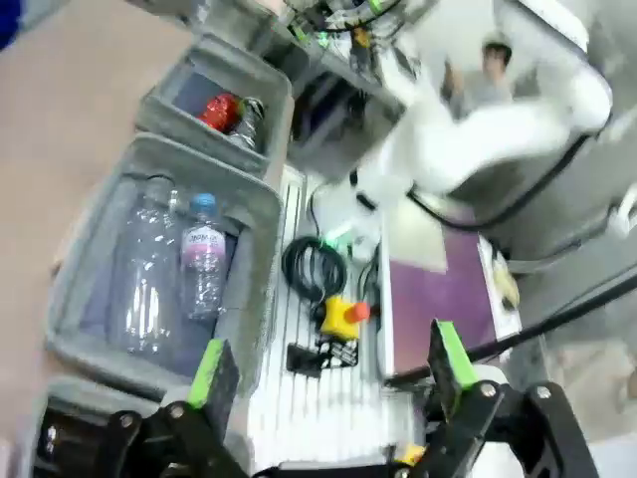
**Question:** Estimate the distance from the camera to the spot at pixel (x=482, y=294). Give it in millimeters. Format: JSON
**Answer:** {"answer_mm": 994}

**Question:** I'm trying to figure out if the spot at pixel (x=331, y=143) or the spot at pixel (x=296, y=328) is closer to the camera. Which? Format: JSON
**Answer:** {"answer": "spot at pixel (x=296, y=328)"}

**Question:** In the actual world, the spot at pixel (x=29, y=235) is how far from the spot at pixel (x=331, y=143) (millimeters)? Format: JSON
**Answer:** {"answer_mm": 2061}

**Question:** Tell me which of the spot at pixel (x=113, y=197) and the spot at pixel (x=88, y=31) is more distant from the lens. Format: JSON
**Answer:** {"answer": "spot at pixel (x=88, y=31)"}

